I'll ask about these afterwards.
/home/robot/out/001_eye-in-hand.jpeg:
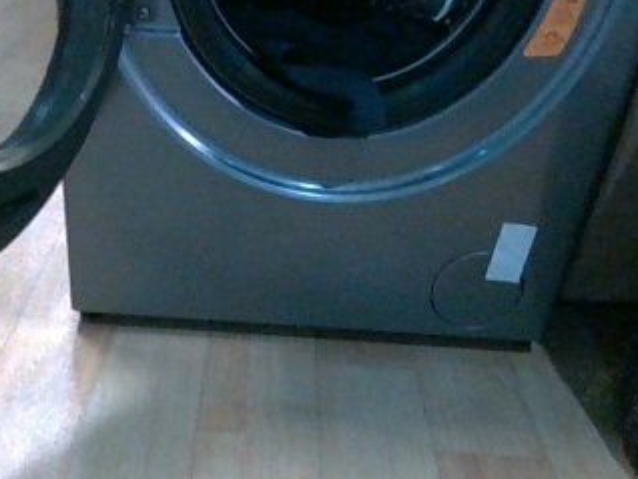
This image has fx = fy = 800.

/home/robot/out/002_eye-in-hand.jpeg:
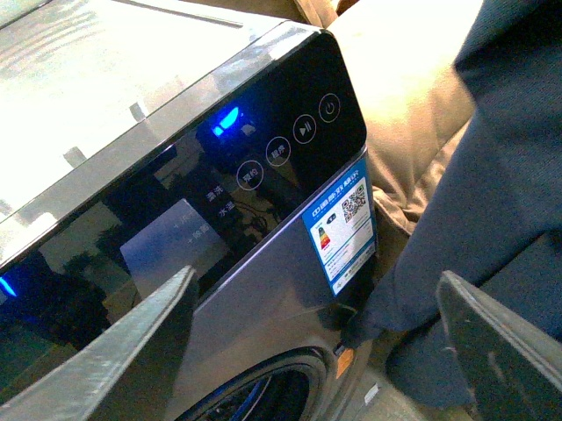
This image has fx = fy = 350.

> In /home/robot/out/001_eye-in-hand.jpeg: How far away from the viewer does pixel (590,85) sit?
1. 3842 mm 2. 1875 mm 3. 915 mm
3
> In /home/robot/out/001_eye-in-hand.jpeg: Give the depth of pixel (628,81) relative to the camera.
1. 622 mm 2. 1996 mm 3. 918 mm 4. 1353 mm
3
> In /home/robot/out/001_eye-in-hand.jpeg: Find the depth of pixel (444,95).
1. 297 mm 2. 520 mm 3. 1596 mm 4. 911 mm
4
